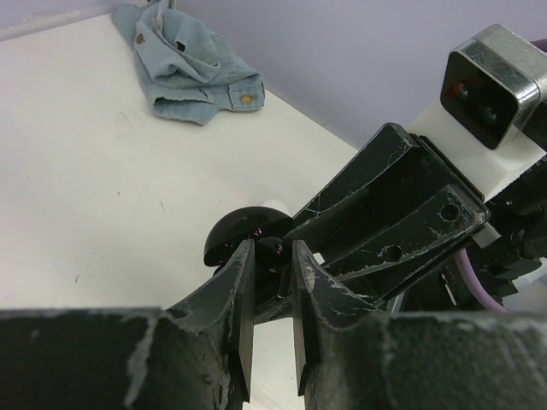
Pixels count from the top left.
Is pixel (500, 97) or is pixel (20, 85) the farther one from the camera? pixel (20, 85)
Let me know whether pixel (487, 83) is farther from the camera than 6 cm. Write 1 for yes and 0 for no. 1
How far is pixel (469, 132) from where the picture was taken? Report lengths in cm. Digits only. 16.4
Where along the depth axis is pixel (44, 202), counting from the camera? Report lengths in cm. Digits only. 40.5
